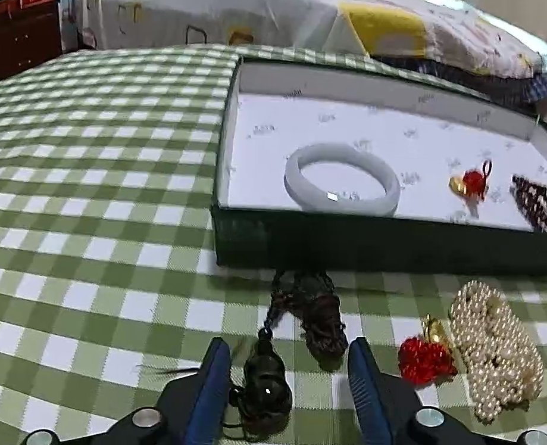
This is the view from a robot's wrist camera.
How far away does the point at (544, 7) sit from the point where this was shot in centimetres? 107.7 cm
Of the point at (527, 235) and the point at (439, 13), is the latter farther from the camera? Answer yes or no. Yes
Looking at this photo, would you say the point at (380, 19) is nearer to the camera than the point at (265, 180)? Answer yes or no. No
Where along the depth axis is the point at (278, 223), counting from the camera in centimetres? 14.7 cm
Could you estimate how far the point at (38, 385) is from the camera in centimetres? 11.0 cm
